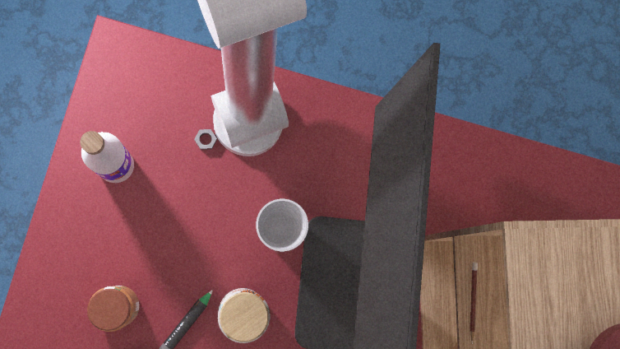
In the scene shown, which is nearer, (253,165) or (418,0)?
(253,165)

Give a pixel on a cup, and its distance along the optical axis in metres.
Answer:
[282,225], 1.290 metres

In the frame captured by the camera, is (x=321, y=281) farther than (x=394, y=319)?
Yes

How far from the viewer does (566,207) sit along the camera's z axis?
1.351 meters

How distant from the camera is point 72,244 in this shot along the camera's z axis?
4.113 feet

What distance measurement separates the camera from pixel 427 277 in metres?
1.300

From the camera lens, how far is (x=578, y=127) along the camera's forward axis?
2193mm

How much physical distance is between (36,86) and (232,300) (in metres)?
1.177

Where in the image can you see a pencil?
[473, 300]

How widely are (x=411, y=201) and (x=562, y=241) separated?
188mm

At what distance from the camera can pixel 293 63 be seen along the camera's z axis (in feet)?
6.973

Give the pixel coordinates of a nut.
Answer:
(206, 132)

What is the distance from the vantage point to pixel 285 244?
4.076ft

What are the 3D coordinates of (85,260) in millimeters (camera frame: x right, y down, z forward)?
(-364, 139, 1252)

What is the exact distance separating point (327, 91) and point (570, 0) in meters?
1.225

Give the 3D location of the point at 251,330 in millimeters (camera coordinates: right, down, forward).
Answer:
(-85, 227, 1122)

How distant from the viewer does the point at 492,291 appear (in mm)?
1100

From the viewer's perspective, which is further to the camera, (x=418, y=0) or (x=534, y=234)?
(x=418, y=0)

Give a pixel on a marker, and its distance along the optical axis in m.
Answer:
(185, 324), 1.238 m

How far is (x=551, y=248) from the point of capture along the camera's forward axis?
906mm

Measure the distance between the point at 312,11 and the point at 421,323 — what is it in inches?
44.25
